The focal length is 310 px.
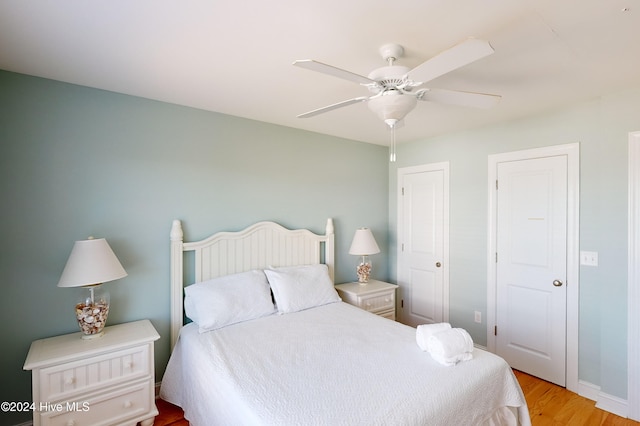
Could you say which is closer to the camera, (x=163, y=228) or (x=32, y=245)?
(x=32, y=245)

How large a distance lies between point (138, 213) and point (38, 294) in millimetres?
785

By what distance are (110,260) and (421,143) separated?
10.8 feet

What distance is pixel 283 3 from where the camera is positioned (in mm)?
1292

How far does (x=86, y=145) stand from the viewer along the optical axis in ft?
7.18

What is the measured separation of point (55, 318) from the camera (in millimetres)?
2084

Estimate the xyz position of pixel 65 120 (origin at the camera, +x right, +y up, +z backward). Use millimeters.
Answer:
(-1762, 640, -2123)

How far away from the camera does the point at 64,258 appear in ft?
6.91

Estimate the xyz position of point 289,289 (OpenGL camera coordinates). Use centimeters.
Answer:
(-27, -67, -270)

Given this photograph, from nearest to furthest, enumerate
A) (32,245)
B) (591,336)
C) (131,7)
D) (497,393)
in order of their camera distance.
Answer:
(131,7) < (497,393) < (32,245) < (591,336)

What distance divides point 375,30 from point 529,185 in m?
2.19

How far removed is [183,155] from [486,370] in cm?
262

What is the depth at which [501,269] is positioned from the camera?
118 inches

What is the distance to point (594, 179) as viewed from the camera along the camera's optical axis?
243cm

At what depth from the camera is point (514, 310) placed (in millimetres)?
2898

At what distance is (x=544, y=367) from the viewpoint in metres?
2.71

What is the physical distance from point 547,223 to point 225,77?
286cm

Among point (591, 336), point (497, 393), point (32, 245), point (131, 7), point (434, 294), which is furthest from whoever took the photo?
point (434, 294)

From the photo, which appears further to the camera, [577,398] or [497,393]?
[577,398]

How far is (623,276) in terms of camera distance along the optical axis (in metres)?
2.26

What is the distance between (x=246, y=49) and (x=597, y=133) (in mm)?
2696

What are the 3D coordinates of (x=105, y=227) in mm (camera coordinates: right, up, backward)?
(-1571, -106, -2246)

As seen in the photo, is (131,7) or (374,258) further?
(374,258)
